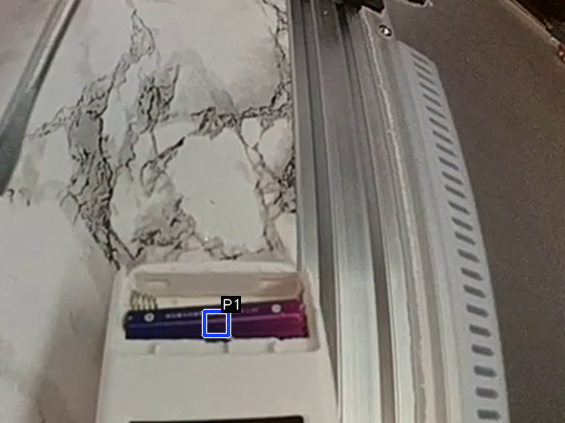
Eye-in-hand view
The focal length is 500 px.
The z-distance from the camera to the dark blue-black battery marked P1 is 12.0 cm.
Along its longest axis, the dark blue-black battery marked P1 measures 4.4 cm.
